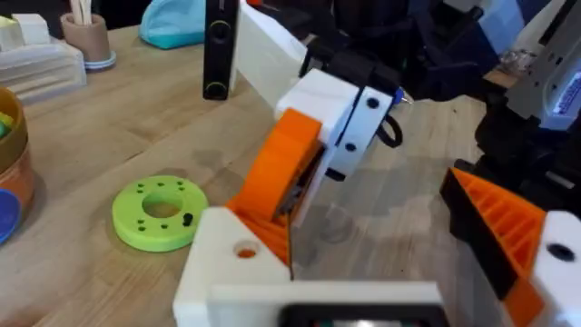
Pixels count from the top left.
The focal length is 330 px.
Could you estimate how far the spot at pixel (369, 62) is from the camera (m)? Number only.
0.207
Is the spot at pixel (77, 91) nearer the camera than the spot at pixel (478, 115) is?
Yes.
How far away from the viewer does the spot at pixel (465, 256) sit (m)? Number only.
0.399
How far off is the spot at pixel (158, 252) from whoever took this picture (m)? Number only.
0.304
